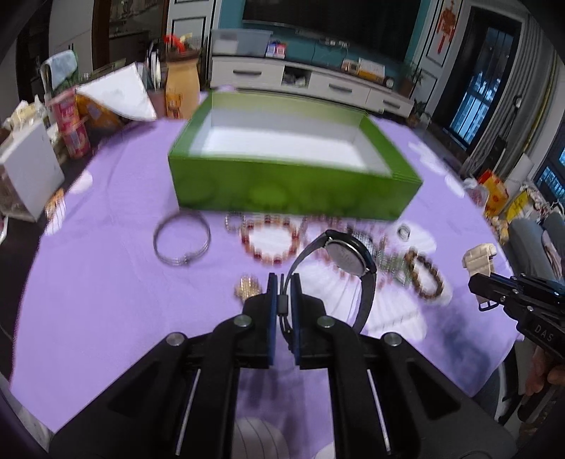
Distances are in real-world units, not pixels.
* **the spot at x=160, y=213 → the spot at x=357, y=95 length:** 210 cm.
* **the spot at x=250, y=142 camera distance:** 33 cm.
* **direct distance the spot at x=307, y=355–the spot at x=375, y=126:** 35 cm.
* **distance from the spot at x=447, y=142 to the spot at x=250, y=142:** 297 cm.
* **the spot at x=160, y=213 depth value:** 21 cm.
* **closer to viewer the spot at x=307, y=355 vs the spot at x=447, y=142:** The spot at x=307, y=355.
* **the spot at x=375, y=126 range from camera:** 31 cm.
